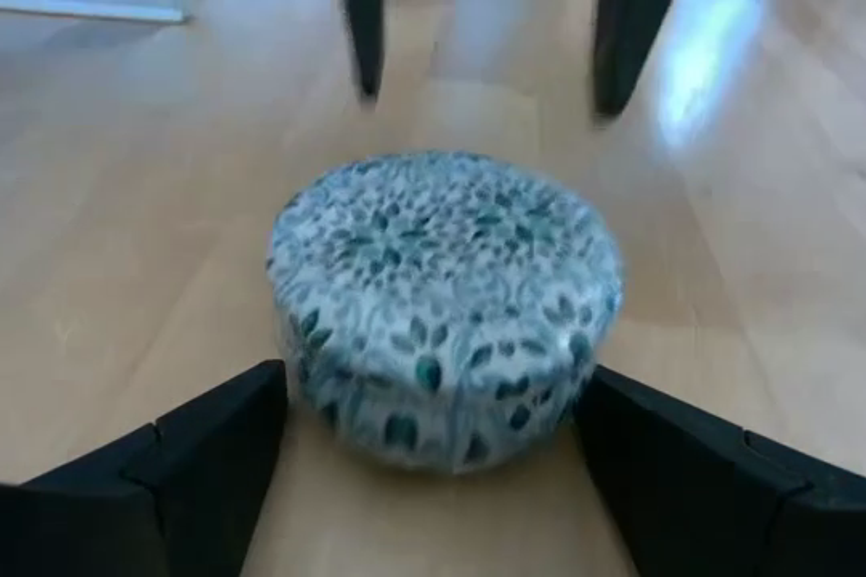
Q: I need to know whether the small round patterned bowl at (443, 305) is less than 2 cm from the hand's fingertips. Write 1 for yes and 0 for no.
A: 0
